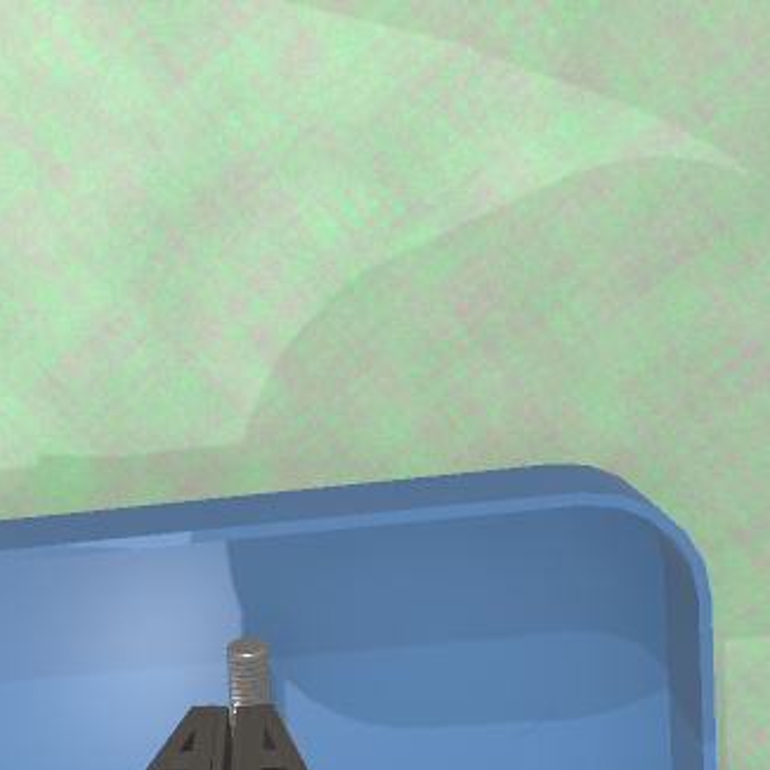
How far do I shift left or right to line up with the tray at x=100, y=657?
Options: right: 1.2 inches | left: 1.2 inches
left: 1.2 inches
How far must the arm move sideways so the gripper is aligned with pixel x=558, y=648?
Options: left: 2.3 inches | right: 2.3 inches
right: 2.3 inches
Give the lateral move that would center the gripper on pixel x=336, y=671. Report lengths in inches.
right: 0.6 inches
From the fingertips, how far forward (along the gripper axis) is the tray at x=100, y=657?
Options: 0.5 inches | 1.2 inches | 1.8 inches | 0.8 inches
1.2 inches
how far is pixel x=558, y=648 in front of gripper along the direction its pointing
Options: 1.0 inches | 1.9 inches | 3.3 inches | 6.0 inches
1.0 inches
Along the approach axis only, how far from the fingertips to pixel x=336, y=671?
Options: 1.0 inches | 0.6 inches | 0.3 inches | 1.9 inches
1.0 inches
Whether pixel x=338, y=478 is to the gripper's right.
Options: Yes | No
Yes
